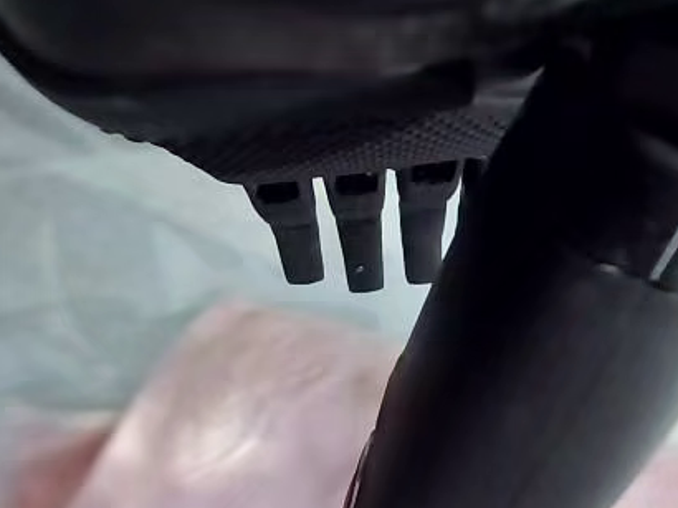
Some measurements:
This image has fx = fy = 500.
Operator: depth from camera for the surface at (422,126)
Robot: 65mm.
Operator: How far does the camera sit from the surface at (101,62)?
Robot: 58mm.
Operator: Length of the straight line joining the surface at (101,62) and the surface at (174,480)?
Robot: 185mm.
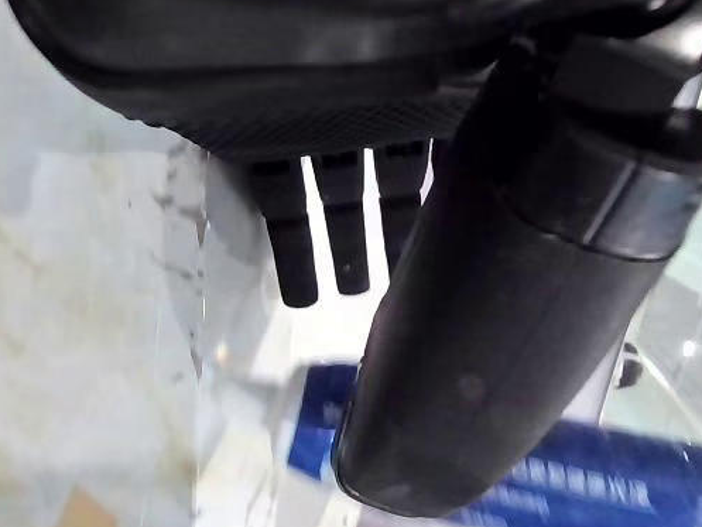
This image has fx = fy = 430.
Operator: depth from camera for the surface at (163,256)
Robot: 134mm.
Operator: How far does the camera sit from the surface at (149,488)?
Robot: 154mm.
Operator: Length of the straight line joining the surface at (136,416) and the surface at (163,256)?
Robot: 59mm.
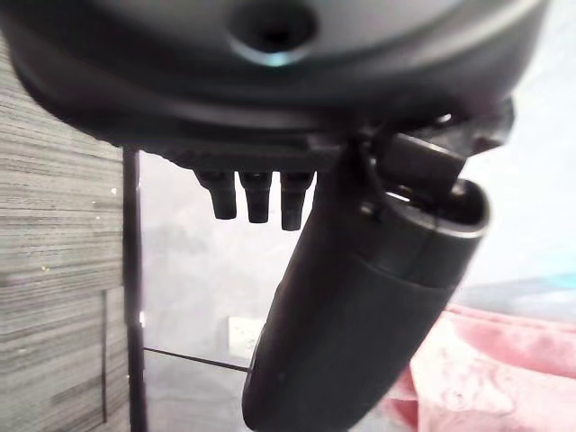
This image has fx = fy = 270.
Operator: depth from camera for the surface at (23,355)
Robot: 568mm.
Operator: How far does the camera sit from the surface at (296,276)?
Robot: 71mm.
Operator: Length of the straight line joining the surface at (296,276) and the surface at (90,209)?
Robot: 827mm.
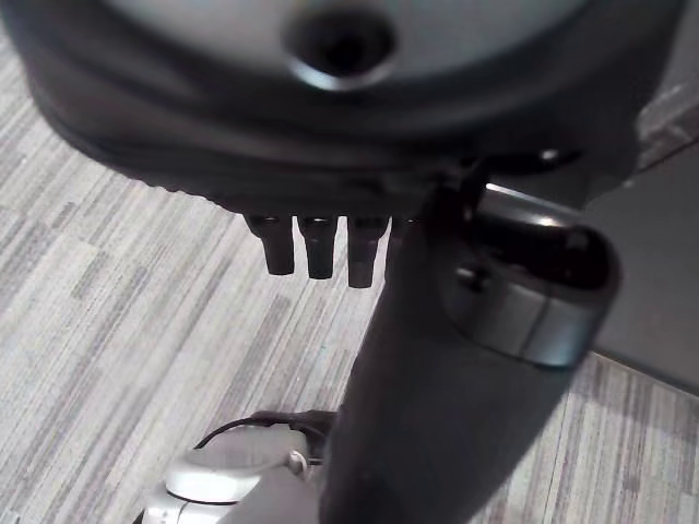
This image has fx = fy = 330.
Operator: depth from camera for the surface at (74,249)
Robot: 592mm.
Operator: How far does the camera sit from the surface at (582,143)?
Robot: 49mm.
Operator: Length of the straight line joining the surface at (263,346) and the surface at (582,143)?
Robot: 599mm.
